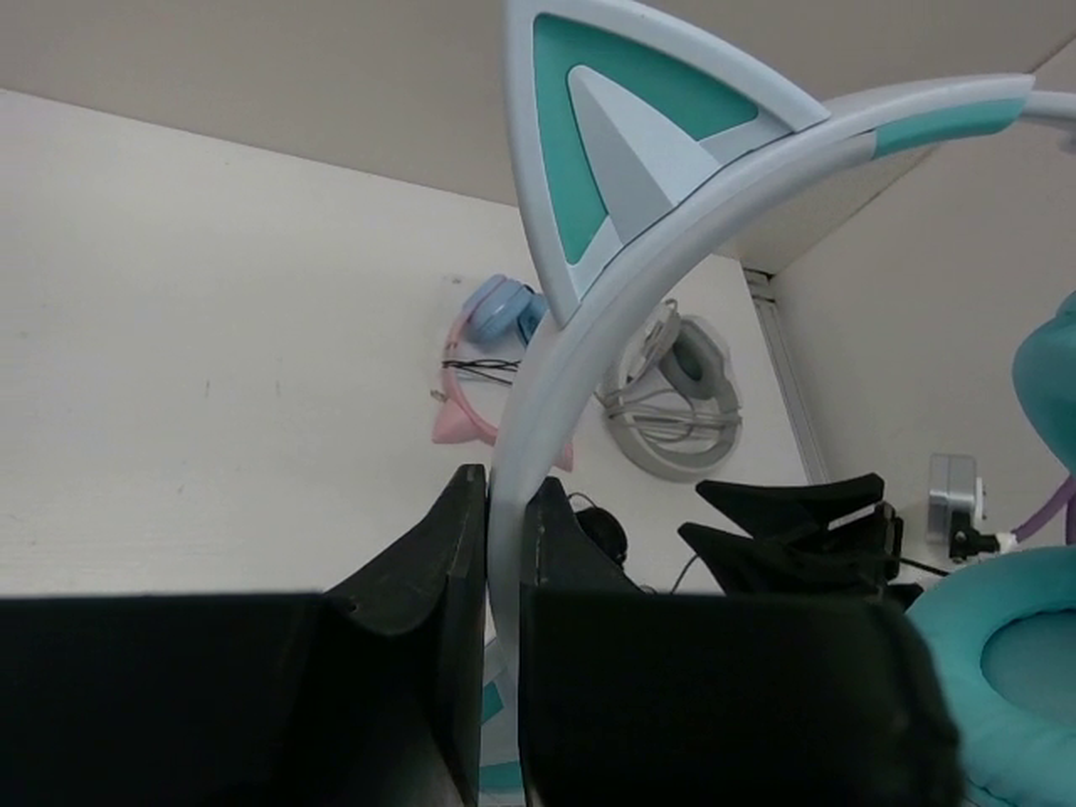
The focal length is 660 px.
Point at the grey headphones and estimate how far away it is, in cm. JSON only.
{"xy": [678, 444], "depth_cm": 86.7}
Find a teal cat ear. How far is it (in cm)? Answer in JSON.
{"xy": [632, 105], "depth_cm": 10.5}
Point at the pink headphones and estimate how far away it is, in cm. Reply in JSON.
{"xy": [501, 303], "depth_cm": 74.0}
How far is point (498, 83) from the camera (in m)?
0.731
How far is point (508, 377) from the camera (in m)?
0.786
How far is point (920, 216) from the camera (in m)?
0.938
